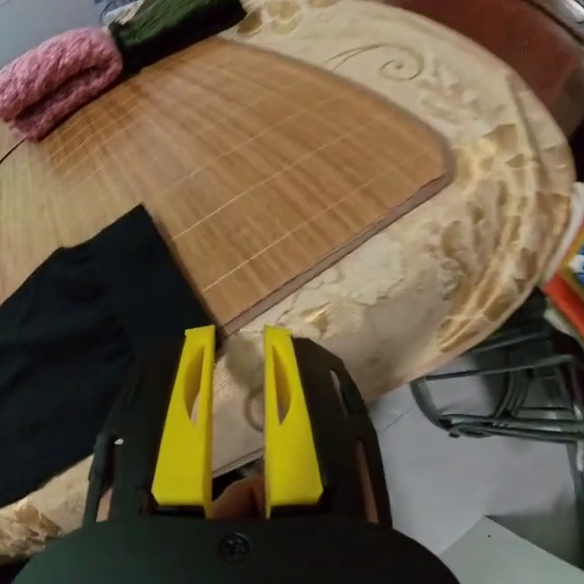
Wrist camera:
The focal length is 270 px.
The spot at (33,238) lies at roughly 33.4 cm from the camera.
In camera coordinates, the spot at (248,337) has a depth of 25.6 cm.
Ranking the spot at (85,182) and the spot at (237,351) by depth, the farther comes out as the spot at (85,182).
